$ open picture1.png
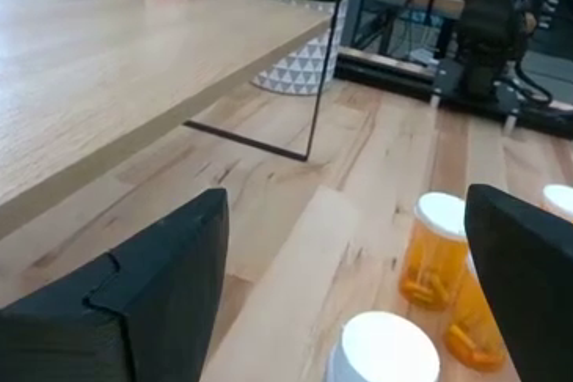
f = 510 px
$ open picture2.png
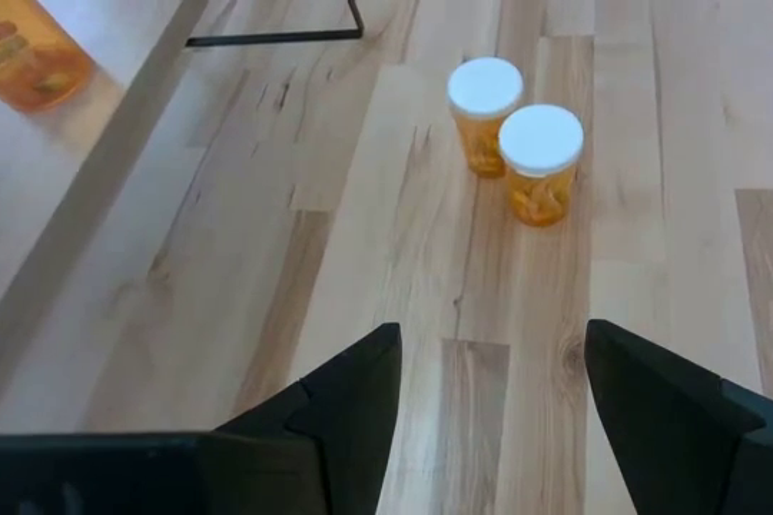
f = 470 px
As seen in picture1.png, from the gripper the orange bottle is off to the right.
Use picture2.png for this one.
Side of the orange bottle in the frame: left.
